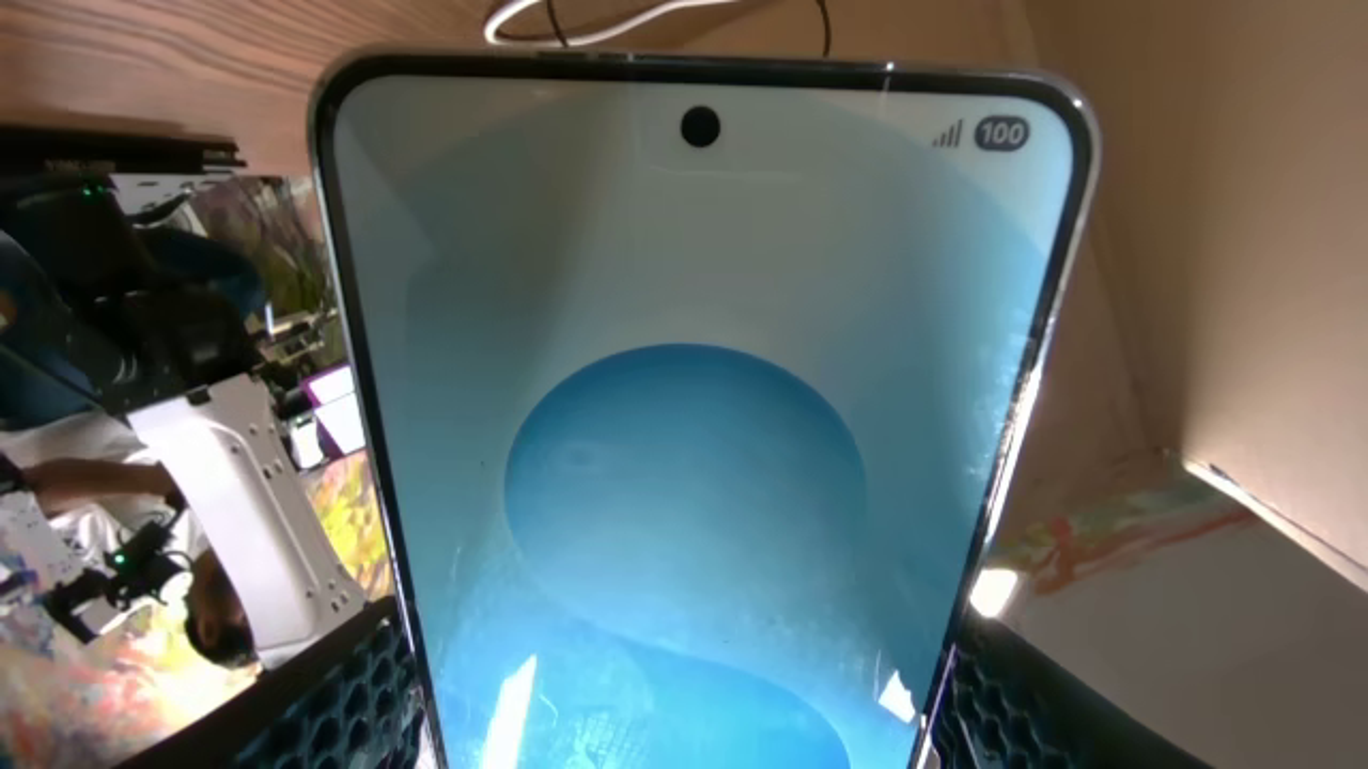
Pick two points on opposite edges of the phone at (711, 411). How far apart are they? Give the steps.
Actual span ≈ 6.9 cm
Edges: (364, 411), (1027, 411)
Apparent span = 1027 − 364 = 663 px
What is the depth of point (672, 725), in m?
0.092
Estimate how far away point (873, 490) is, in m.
0.075
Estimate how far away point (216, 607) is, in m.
0.462
